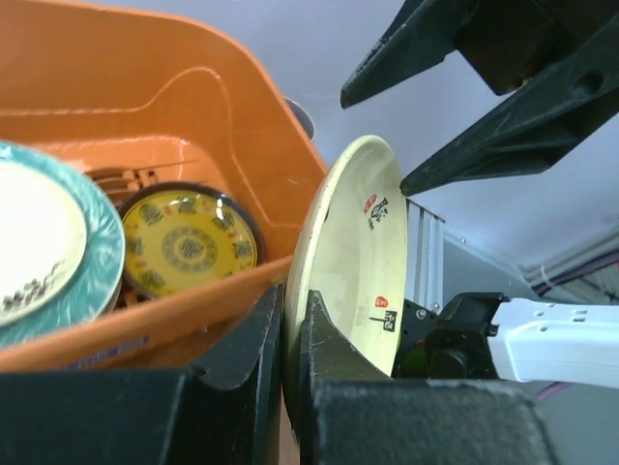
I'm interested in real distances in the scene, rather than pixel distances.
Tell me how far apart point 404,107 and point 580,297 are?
49.9cm

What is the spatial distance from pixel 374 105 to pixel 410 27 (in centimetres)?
37.0

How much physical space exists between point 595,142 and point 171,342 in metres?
0.57

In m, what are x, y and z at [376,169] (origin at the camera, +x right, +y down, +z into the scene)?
(0.031, -0.034, 0.193)

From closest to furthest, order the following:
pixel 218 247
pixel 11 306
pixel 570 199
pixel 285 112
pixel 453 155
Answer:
pixel 453 155 → pixel 11 306 → pixel 285 112 → pixel 218 247 → pixel 570 199

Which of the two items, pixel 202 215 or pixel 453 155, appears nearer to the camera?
pixel 453 155

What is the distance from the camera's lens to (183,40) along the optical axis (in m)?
0.37

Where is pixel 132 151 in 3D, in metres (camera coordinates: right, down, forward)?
(-0.208, -0.096, 0.427)

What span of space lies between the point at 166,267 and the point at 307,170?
0.533 feet

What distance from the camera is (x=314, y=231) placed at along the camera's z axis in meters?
0.12

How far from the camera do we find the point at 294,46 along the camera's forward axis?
1.615 feet

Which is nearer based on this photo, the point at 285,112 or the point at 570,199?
the point at 285,112

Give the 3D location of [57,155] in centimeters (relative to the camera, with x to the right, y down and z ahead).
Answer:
(-26.6, -8.2, 38.4)

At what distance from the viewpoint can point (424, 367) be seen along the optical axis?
40.2 centimetres

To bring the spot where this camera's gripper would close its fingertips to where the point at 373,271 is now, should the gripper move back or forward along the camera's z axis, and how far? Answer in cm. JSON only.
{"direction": "forward", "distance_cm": 8.2}

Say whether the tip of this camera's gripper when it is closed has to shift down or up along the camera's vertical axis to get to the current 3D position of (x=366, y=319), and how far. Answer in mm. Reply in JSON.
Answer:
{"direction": "down", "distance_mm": 26}

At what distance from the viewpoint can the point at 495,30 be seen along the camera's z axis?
18.3 cm

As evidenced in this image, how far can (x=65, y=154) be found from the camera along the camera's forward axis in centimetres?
38.8

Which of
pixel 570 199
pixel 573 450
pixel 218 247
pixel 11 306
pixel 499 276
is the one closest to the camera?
pixel 11 306

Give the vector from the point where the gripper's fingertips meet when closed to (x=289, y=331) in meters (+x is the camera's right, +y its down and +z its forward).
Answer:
(0.001, 0.003, -0.039)

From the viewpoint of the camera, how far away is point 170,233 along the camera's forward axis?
382mm

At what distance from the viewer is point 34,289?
283mm

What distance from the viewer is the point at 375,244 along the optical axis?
22.5 centimetres

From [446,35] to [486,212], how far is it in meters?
0.49

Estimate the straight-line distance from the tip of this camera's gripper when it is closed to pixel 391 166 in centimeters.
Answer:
9.4

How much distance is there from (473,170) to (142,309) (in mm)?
187

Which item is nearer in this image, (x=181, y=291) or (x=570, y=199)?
(x=181, y=291)
